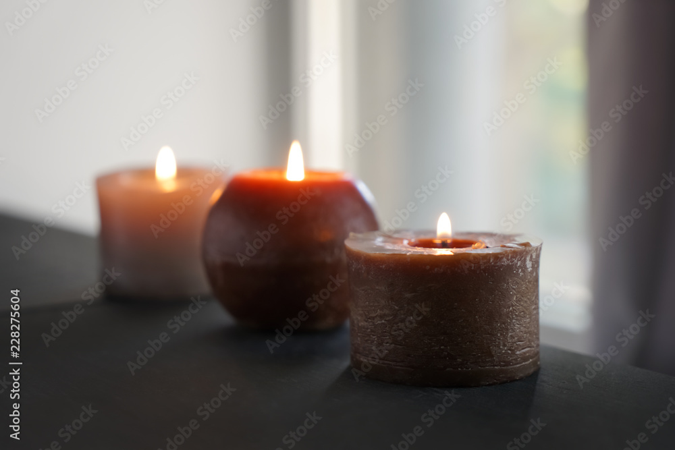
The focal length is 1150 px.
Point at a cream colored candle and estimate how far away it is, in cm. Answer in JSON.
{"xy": [156, 227], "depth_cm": 55.7}
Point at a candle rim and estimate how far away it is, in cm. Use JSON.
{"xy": [407, 235], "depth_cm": 45.8}
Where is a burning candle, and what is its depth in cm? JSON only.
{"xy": [444, 306], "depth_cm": 41.5}
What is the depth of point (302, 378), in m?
0.437
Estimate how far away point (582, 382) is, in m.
0.426
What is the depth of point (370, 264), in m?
0.425
